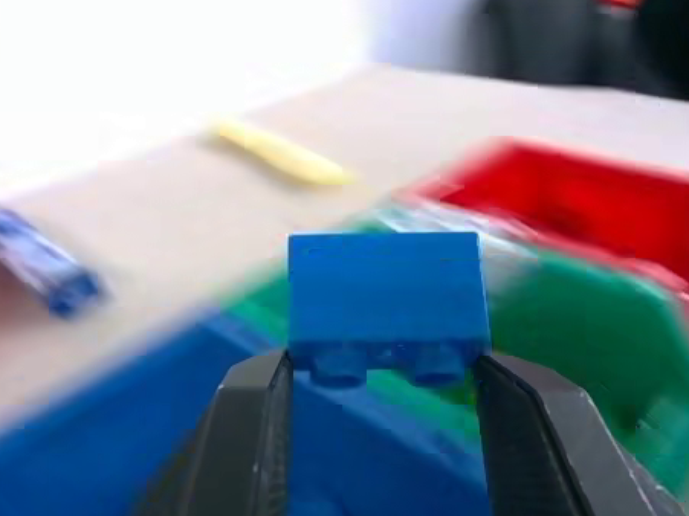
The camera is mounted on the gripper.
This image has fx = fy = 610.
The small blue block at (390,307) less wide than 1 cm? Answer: No.
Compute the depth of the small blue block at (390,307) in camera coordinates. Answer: That's 9.6 cm.
